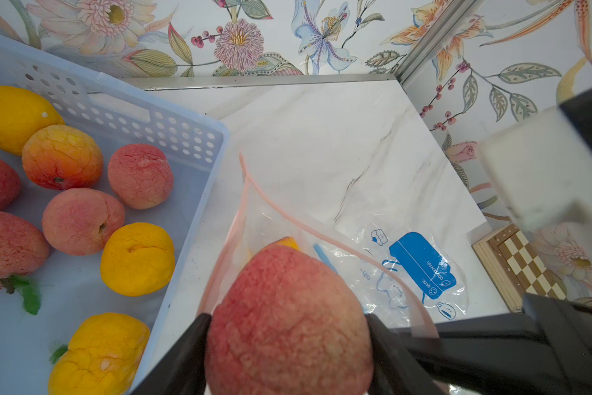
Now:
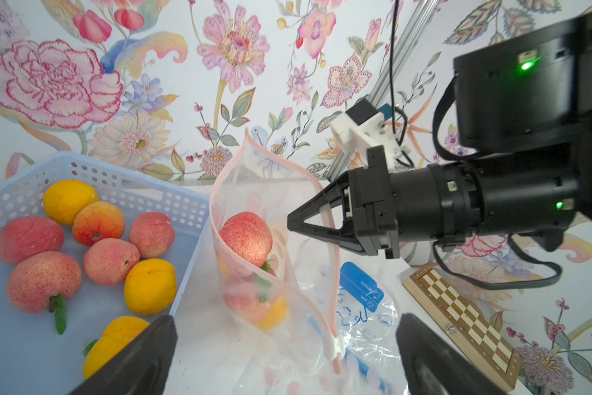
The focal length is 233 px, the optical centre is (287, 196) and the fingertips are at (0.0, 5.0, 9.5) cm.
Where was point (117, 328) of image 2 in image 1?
[83, 344]
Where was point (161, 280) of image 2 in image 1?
[146, 262]
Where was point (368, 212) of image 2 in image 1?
out of view
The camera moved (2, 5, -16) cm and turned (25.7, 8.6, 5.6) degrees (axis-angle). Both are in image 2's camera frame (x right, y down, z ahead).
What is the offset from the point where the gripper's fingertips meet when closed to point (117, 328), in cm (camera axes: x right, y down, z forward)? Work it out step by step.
Match in image 1: (83, 344)
Lens distortion: small
Corrected for the turn = (83, 344) rotated by (-25.7, -8.6, -5.6) degrees = (-156, 716)
Parallax in y = 716 − 328 = 388 px
Pixels from centre = 716 − 196 = 520 px
Depth = (focal length × move down − pixels from centre × move ahead) ÷ parallax = (233 × 5 − 520 × (-16)) ÷ 388 = (1165 − (-8320)) ÷ 388 = 9485 ÷ 388 = 24.4 cm
Right of the camera ≈ -17.9 cm
Down from the camera ≈ 13.0 cm
Offset = (right, down, depth) − fingertips = (-17.9, 13.0, 24.4) − (0.0, 5.0, 9.5) = (-17.9, 8.0, 14.9) cm
Would closing now pinch that exact spot? no
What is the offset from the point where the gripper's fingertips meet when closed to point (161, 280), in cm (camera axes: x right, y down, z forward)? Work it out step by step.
Match in image 1: (146, 262)
Lens distortion: small
Corrected for the turn = (146, 262) rotated by (-25.7, -8.6, -5.6) degrees = (50, 450)
Parallax in y = 450 − 280 = 170 px
Pixels from centre = 450 − 196 = 254 px
Depth = (focal length × move down − pixels from centre × move ahead) ÷ parallax = (233 × 5 − 254 × (-16)) ÷ 170 = (1165 − (-4064)) ÷ 170 = 5229 ÷ 170 = 30.8 cm
Right of the camera ≈ -16.8 cm
Down from the camera ≈ 10.3 cm
Offset = (right, down, depth) − fingertips = (-16.8, 10.3, 30.8) − (0.0, 5.0, 9.5) = (-16.8, 5.3, 21.3) cm
Would closing now pinch that exact spot? no
